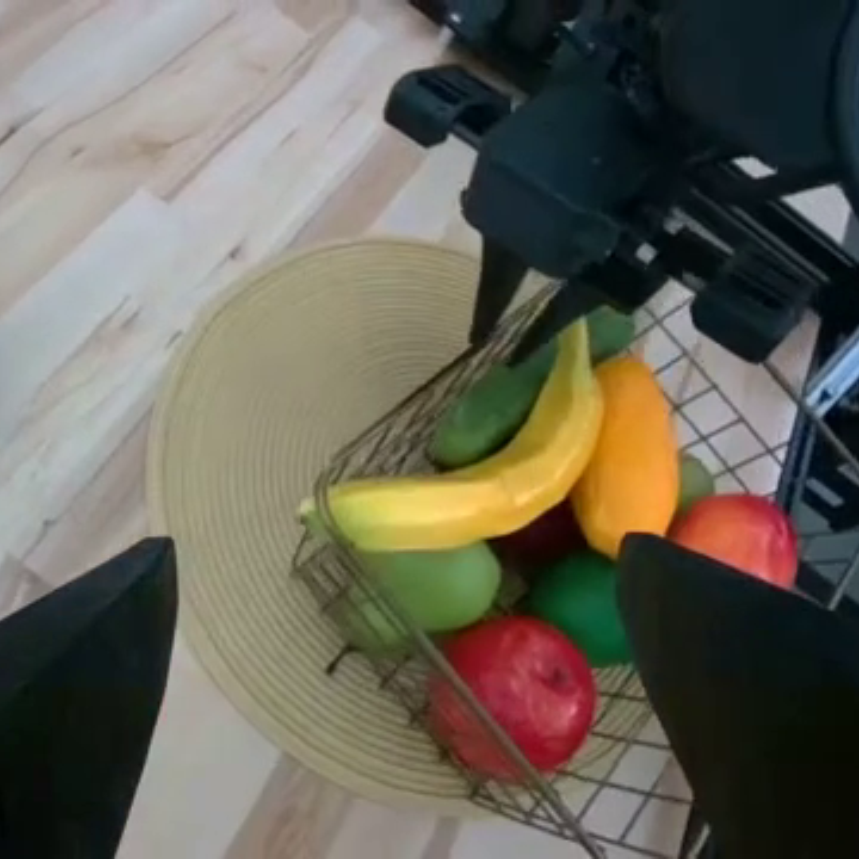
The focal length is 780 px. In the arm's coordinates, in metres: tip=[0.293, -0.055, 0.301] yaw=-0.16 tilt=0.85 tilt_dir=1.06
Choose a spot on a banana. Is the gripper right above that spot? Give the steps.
Banana: at (433, 511)
Spot straight below the gripper: (115, 730)
Error right in the image ≈ 0.113 m
Error up in the image ≈ 0.086 m
Image right, in the arm's axes = (cos(yaw), sin(yaw)) = (cos(-0.16), sin(-0.16)) = (0.987, -0.159)
Image up, in the arm's axes = (-sin(yaw), cos(yaw)) = (0.159, 0.987)
Move = error right × image right + error up × image up = 0.113 × (0.987, -0.159) + 0.086 × (0.159, 0.987) = (0.125, 0.067) m
Target = tip + move = (0.293, -0.055) + (0.125, 0.067) = (0.418, 0.012) m
Distance to move = √(0.125² + 0.067²) = 0.142 m
Lined up (within 0.02 m)? 0.142 ≥ 0.02, so no
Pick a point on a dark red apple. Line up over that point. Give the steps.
Dark red apple: at (731, 528)
Spot straight below the gripper: (115, 730)
Error right in the image ≈ 0.276 m
Error up in the image ≈ 0.094 m
Image right, in the arm's axes = (cos(yaw), sin(yaw)) = (cos(-0.16), sin(-0.16)) = (0.987, -0.159)
Image up, in the arm's axes = (-sin(yaw), cos(yaw)) = (0.159, 0.987)
Move = error right × image right + error up × image up = 0.276 × (0.987, -0.159) + 0.094 × (0.159, 0.987) = (0.287, 0.049) m
Target = tip + move = (0.293, -0.055) + (0.287, 0.049) = (0.580, -0.006) m
Distance to move = √(0.287² + 0.049²) = 0.291 m
Lined up before moving (within 0.02 m)? 0.291 ≥ 0.02, so no
